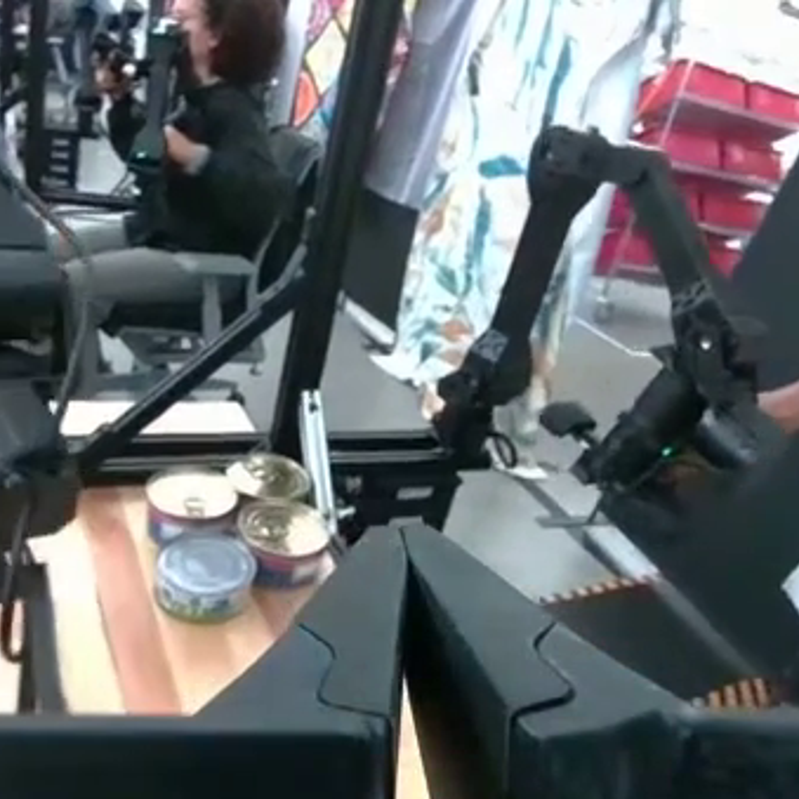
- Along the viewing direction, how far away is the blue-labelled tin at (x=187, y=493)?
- ~71.8cm
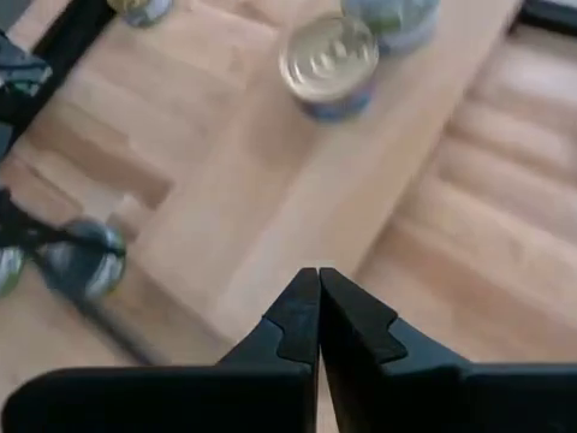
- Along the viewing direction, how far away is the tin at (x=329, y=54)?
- ~33.5cm
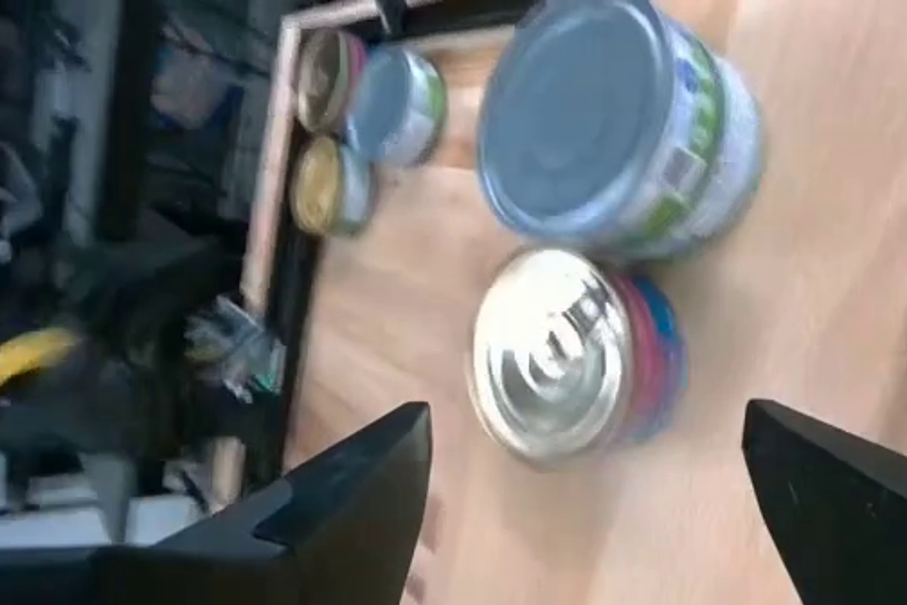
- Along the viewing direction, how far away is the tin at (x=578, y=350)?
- ~21.4cm
